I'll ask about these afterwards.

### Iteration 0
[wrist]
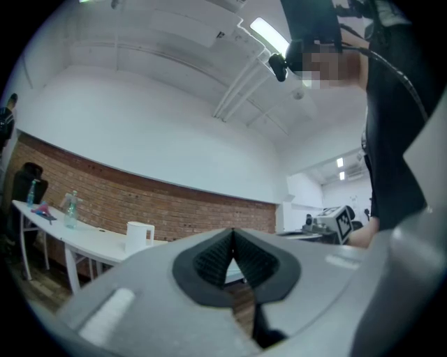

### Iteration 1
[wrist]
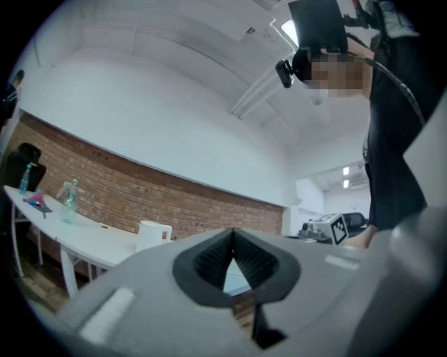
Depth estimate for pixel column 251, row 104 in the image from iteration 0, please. 1.70 m, roughly.
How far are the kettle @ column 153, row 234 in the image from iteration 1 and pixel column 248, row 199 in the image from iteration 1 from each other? About 1.33 m, straight-line.
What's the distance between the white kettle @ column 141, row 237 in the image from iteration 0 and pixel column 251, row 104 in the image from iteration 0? About 2.33 m.
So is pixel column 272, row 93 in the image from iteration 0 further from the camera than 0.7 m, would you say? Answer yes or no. Yes
